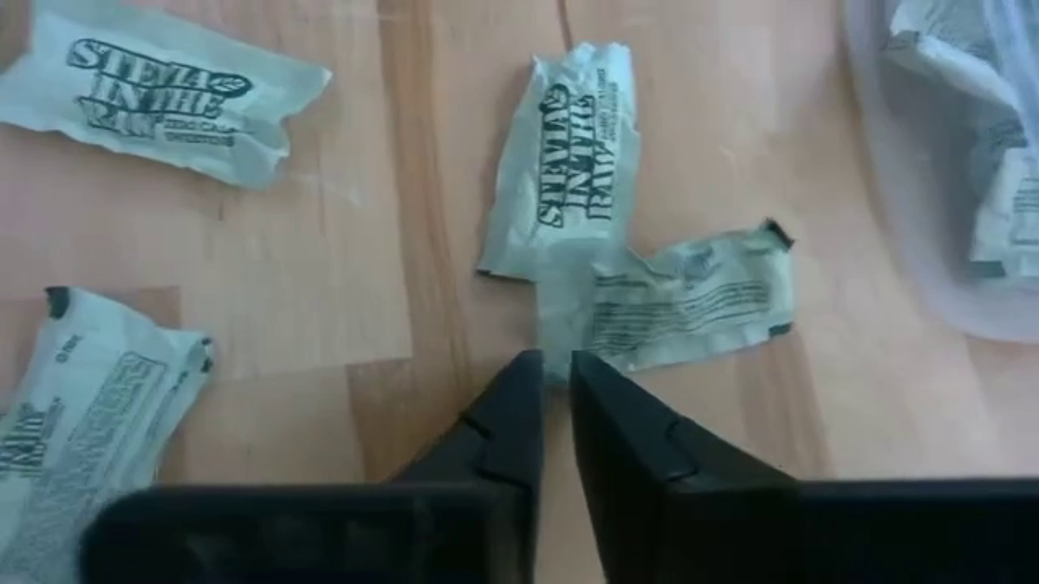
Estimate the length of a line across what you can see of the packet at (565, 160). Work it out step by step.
True span ≈ 3.0 cm
Edges: (506, 149), (635, 175)
Apparent span = √((635 − 506)² + (175 − 149)²) = 132 px
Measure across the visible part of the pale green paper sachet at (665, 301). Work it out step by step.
True span ≈ 2.5 cm
Edges: (661, 251), (672, 362)
Apparent span = √((672 − 661)² + (362 − 251)²) = 112 px
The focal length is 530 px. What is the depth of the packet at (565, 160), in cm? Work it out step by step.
Depth = focal length × true span / apparent span = 530 × 3.0 / 132 = 12.0 cm
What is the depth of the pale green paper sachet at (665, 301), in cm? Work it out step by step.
Depth = focal length × true span / apparent span = 530 × 2.5 / 112 = 11.8 cm
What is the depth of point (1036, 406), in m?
0.127
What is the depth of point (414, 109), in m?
0.118
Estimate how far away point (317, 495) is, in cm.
3.5
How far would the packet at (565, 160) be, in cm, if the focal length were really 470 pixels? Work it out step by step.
Depth = focal length × true span / apparent span = 470 × 3.0 / 132 = 10.7 cm
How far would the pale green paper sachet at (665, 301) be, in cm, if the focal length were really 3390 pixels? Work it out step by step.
Depth = focal length × true span / apparent span = 3390 × 2.5 / 112 = 75.7 cm
